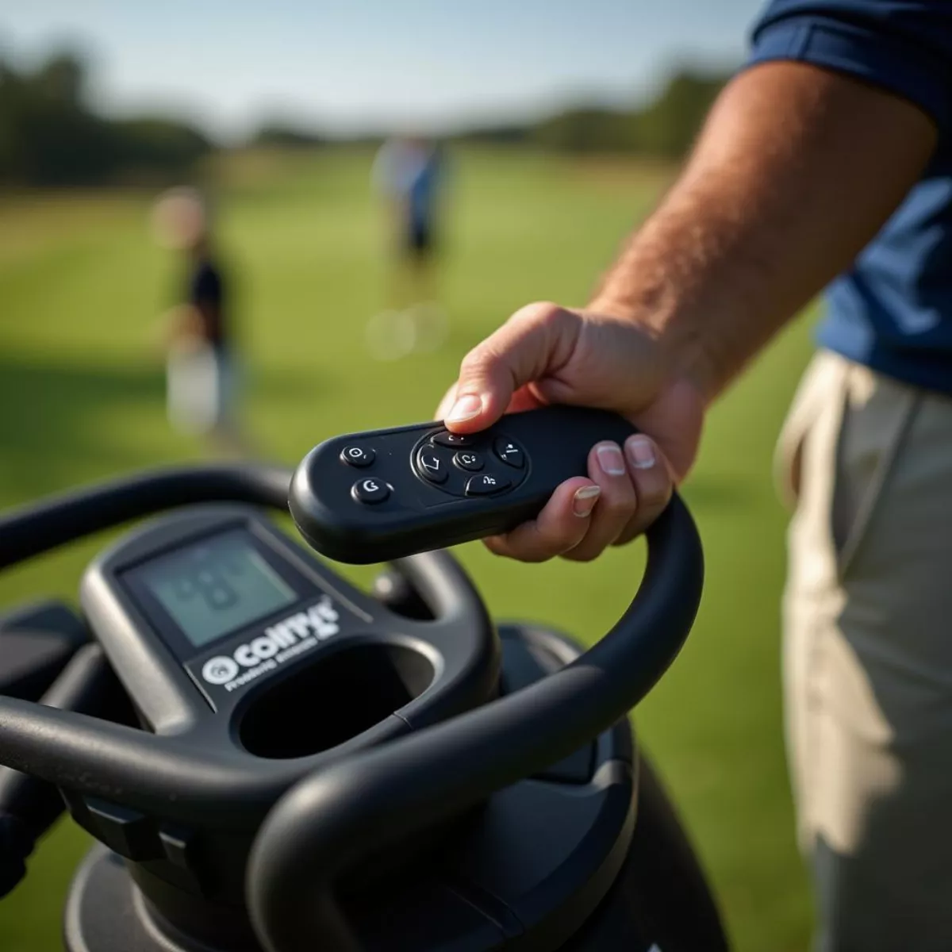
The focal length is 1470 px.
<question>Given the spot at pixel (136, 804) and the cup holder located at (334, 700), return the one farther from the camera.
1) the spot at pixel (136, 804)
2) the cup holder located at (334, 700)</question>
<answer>2</answer>
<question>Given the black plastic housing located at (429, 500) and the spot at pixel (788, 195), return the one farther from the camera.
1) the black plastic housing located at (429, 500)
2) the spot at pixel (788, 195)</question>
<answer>2</answer>
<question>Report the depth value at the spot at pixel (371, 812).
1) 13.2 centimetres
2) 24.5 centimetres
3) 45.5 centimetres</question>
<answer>3</answer>
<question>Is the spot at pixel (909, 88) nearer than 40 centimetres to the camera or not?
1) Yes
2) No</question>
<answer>2</answer>
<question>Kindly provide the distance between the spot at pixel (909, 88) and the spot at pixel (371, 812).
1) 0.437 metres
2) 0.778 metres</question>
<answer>1</answer>
